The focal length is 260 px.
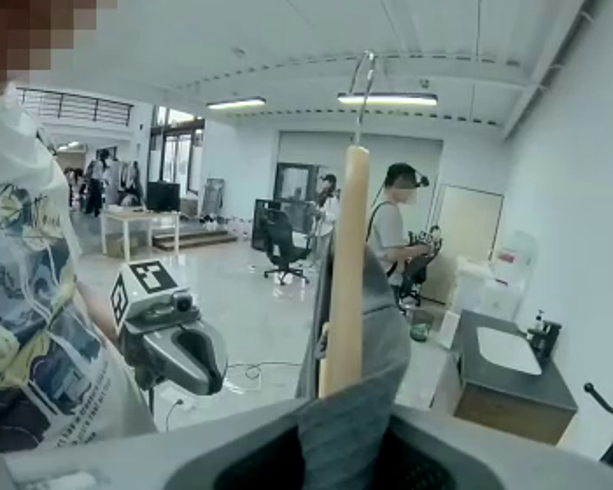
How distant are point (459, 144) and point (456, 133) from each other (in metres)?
0.186

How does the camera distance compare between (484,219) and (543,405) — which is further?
(484,219)

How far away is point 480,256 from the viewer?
3389mm

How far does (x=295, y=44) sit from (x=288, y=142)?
2.394 meters

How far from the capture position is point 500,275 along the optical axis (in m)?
1.738

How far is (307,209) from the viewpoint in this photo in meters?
4.587

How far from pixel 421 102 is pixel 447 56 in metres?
0.587

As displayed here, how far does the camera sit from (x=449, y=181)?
3.727 meters

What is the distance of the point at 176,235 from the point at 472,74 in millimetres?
4576

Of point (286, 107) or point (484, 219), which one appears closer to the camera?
point (484, 219)

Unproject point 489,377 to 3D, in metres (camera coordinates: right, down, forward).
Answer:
(0.695, 0.508, 0.795)

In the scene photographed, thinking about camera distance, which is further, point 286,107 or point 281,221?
point 286,107

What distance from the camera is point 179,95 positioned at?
14.455 ft

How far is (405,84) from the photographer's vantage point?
295.8cm

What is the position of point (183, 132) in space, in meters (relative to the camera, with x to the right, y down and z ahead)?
(-2.695, -2.441, 5.412)

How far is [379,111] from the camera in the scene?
4133mm

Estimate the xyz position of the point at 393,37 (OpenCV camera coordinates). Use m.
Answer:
(0.758, -2.009, 2.112)

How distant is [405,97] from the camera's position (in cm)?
267.3

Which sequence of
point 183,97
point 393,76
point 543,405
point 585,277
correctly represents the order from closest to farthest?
point 543,405, point 585,277, point 393,76, point 183,97

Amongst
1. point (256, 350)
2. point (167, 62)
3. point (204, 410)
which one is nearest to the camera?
point (204, 410)

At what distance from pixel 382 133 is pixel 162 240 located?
4.181m

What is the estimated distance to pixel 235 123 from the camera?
5.360 metres

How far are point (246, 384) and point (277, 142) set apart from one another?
4433 millimetres
